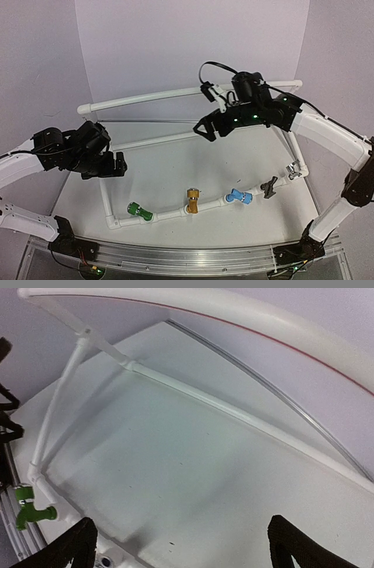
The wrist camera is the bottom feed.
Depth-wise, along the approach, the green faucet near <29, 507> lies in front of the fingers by 11.2 centimetres.
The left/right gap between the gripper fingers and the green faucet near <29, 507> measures 26.8 centimetres left.
